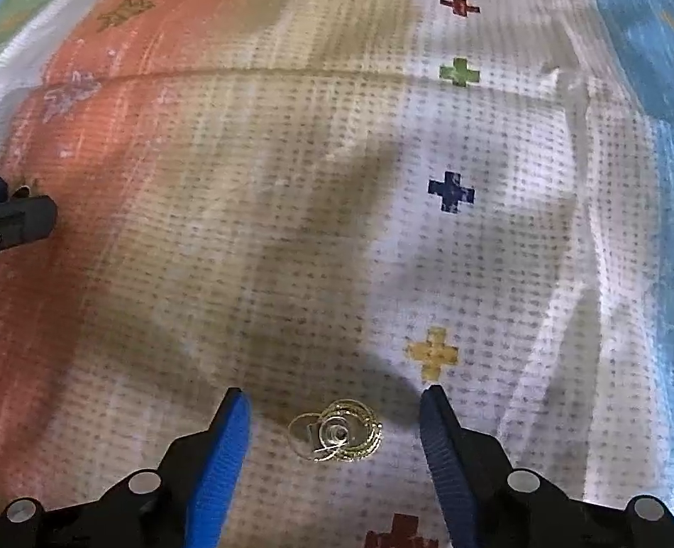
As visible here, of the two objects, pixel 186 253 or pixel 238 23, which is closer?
pixel 186 253

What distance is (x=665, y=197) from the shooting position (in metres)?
0.136

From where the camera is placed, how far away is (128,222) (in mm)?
153

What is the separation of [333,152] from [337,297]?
0.181 ft

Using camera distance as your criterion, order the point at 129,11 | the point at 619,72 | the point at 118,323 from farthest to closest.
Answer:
1. the point at 129,11
2. the point at 619,72
3. the point at 118,323

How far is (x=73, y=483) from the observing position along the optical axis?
115 millimetres

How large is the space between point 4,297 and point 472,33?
0.237m

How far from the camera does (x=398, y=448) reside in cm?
11.7

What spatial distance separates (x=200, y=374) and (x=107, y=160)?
105mm

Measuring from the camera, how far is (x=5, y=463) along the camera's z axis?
0.117 meters

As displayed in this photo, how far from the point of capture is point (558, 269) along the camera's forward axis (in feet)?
0.433

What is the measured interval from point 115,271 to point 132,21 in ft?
0.535

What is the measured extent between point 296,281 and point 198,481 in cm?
7.4

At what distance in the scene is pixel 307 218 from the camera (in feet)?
0.481

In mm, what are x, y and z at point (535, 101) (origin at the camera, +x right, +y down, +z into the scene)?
(80, -71, 155)

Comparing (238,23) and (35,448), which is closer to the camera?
(35,448)

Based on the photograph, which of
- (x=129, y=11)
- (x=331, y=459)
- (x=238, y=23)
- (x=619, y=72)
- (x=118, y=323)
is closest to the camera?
(x=331, y=459)

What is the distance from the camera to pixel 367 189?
14.8 centimetres

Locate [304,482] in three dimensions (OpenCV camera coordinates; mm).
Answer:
(-10, 60, 115)

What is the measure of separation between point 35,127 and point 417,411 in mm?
226

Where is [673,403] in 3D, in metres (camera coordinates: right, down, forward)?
(0.117, 0.043, 0.113)

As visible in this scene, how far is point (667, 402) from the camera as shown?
0.113m

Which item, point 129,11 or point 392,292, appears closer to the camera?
point 392,292
